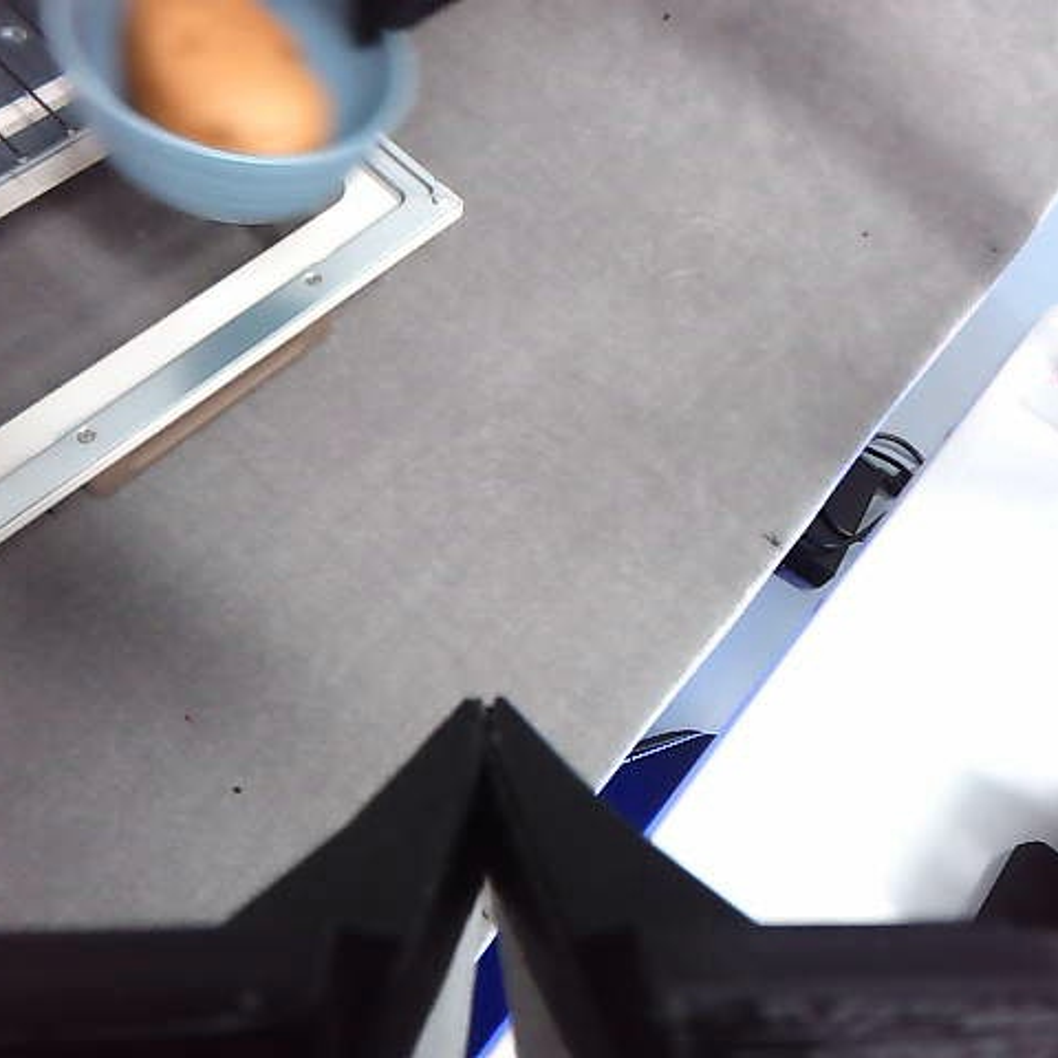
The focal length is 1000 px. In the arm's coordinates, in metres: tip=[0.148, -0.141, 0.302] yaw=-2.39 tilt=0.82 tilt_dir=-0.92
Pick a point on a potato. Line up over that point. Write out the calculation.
Potato: pixel (225, 73)
Spot straight below the gripper: (404, 940)
Gap right in the image ≈ -0.076 m
Gap up in the image ≈ 0.268 m
Image right, in the arm's axes = (cos(yaw), sin(yaw)) = (cos(-2.39), sin(-2.39)) = (-0.731, -0.683)
Image up, in the arm's axes = (-sin(yaw), cos(yaw)) = (0.683, -0.731)
Move = gap right × image right + gap up × image up = -0.076 × (-0.731, -0.683) + 0.268 × (0.683, -0.731) = (0.239, -0.144) m
Goal = tip + move = (0.148, -0.141) + (0.239, -0.144) = (0.387, -0.285) m
Length of the move = √(0.239² + (-0.144)²) = 0.279 m
Lined up before the move (within 0.02 m)? 0.279 ≥ 0.02, so no
